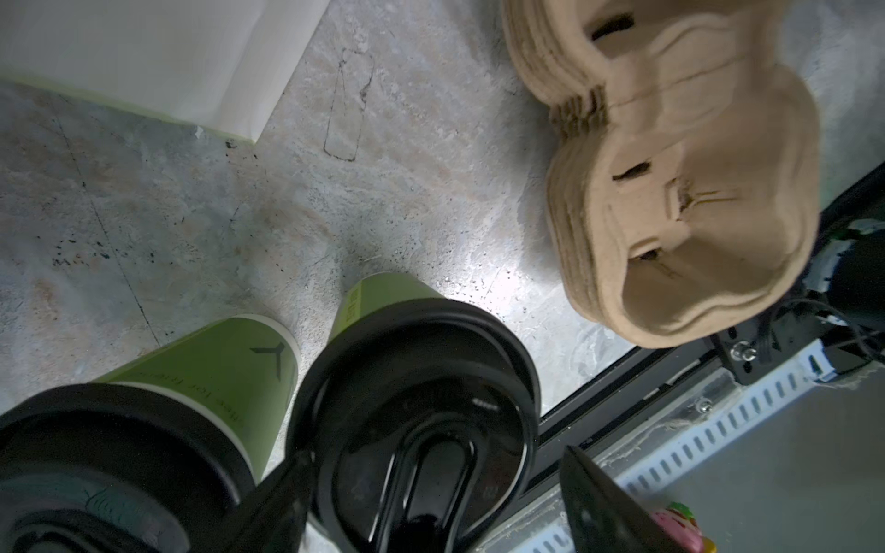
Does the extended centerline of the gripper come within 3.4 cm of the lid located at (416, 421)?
yes

